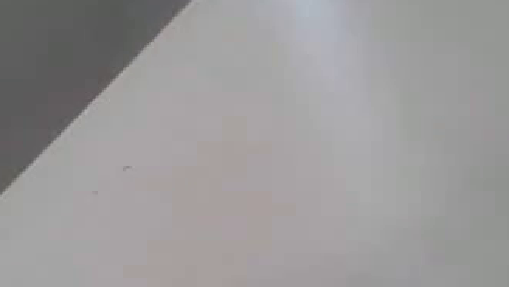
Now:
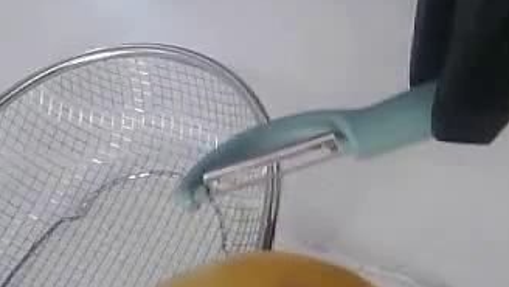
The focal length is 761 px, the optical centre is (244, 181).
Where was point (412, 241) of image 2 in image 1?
out of view
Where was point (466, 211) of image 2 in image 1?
out of view
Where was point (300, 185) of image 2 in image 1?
out of view
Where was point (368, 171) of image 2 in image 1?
out of view
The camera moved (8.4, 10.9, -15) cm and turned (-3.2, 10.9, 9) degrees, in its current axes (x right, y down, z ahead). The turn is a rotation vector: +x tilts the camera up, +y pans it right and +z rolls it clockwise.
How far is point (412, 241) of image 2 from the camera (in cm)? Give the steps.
Match in image 1: out of view, so can't triangulate
Depth by eye ≈ 37.7 cm
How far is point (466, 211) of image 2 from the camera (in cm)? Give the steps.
Match in image 1: out of view, so can't triangulate
Depth by eye ≈ 37.7 cm
